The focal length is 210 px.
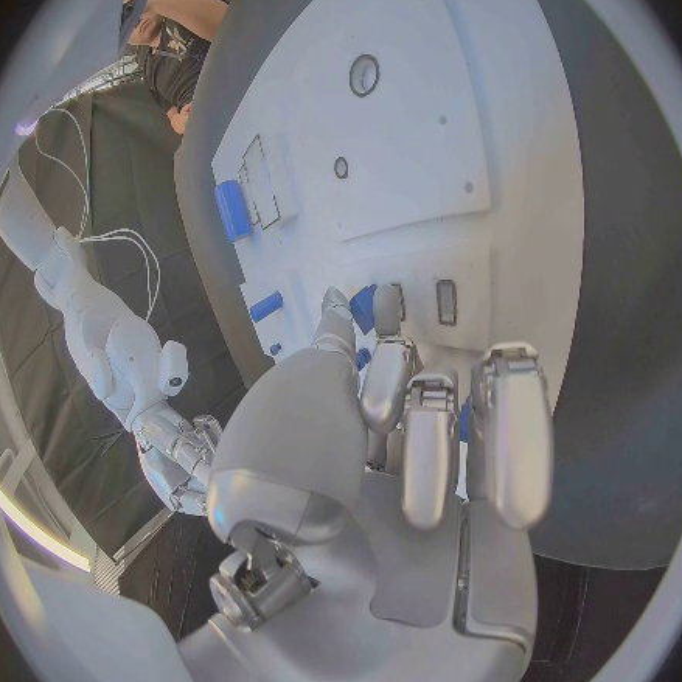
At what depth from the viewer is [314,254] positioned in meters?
0.181

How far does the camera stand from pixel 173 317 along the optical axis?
76.5cm

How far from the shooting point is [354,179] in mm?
122

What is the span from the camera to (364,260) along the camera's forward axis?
0.480 feet

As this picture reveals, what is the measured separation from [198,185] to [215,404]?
0.812 metres

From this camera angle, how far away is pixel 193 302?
0.824 meters

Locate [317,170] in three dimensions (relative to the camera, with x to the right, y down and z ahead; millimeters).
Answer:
(-19, -104, 140)

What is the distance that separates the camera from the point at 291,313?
227 millimetres

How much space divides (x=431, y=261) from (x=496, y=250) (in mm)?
37

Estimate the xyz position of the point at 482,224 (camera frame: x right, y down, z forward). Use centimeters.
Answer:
(7.3, -5.0, 8.8)

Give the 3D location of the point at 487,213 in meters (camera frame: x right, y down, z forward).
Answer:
(0.074, -0.053, 0.085)

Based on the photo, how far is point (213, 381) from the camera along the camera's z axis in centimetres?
89.3

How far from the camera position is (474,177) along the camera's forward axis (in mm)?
78

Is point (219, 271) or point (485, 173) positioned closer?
point (485, 173)

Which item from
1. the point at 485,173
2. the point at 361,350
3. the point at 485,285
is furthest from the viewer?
the point at 361,350

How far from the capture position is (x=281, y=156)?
0.508 feet

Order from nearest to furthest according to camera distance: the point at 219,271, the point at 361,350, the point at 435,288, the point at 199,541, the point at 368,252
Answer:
the point at 435,288 < the point at 368,252 < the point at 361,350 < the point at 219,271 < the point at 199,541

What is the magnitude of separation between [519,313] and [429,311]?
0.180 ft

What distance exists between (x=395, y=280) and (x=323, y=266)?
0.071 m

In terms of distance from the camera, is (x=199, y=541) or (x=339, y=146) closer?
(x=339, y=146)

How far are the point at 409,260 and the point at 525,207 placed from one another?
0.232 feet

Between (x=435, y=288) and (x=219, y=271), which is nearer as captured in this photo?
(x=435, y=288)

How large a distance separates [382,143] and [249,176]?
0.146m
